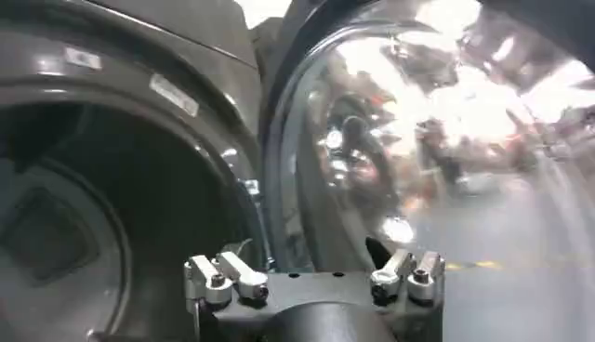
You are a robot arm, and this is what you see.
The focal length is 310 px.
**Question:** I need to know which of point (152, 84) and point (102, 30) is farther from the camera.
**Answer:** point (152, 84)

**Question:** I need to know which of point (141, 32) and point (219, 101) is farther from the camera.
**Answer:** point (219, 101)

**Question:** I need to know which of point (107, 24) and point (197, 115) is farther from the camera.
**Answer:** point (197, 115)

